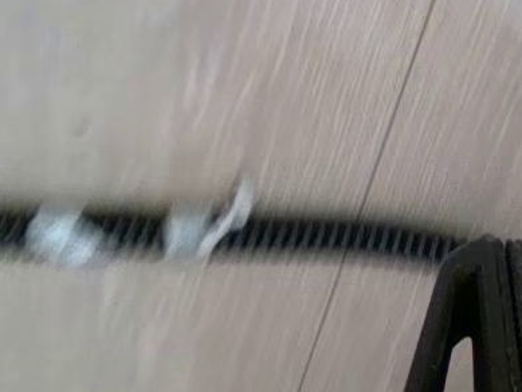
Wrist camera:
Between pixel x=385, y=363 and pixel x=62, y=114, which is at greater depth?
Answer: Pixel x=385, y=363.
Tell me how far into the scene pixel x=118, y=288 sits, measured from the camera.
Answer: 447 mm.
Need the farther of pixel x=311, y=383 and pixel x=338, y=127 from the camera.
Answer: Pixel x=311, y=383.
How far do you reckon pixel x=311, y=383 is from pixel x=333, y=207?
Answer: 115 mm.
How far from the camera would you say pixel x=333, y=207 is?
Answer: 425 mm.
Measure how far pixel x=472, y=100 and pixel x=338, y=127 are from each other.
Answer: 63 mm.
